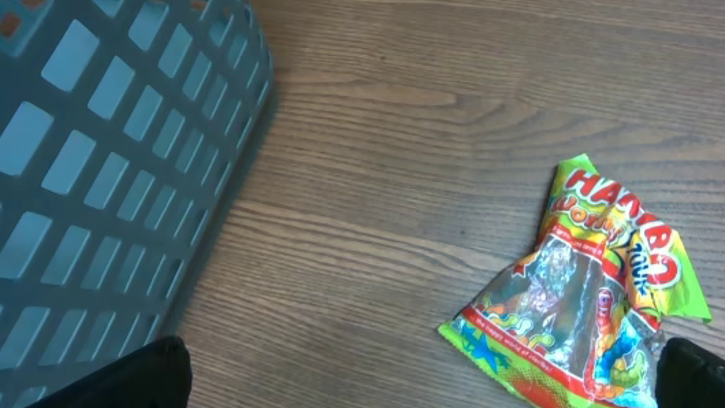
The candy bag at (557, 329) is positioned to the gripper's right.
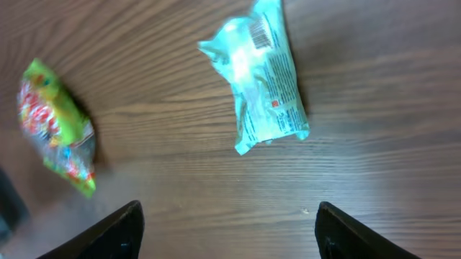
The candy bag at (247, 50) is positioned to the gripper's right.
